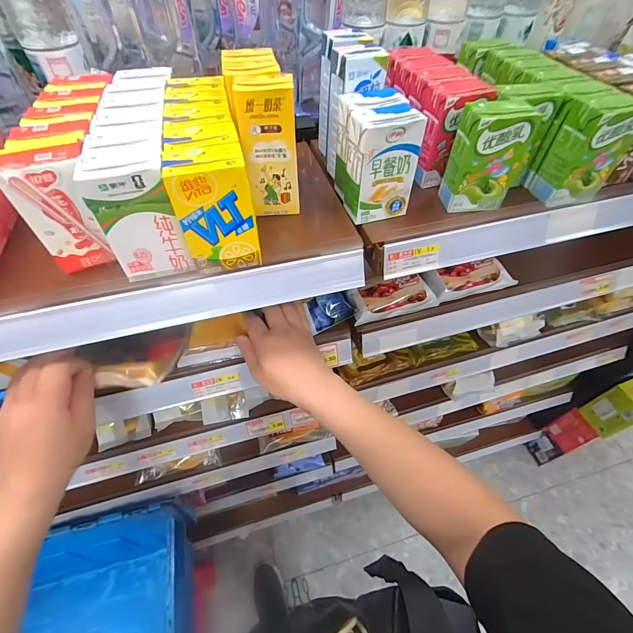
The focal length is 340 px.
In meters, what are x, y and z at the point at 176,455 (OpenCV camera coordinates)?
(-0.255, 0.254, 0.619)

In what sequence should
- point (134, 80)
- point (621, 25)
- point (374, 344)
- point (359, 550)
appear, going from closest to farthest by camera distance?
1. point (134, 80)
2. point (374, 344)
3. point (621, 25)
4. point (359, 550)

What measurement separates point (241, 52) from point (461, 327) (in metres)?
0.593

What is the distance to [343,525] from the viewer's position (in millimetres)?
1389

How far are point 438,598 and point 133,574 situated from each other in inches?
37.99

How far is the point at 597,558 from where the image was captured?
49.31 inches

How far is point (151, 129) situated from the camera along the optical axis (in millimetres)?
309

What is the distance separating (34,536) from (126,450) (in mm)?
265

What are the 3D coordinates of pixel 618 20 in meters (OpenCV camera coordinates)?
(0.514, -0.504, 0.578)

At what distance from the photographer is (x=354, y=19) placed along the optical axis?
18.24 inches

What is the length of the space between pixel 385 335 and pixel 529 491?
56.31 inches

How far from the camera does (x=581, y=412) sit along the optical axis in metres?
1.250

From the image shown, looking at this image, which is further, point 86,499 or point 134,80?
point 86,499

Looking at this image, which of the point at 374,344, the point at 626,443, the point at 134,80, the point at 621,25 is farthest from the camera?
the point at 626,443

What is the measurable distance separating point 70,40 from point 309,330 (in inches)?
18.19

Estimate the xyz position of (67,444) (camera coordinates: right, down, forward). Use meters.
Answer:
(-0.252, 0.129, 0.344)

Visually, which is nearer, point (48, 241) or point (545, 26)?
point (48, 241)

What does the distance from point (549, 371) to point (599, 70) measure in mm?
823

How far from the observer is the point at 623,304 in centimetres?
76.8

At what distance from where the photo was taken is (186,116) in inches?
12.79

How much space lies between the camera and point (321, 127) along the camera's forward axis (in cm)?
46.6

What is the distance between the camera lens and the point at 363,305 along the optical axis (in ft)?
1.642

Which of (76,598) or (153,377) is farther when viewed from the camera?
(76,598)
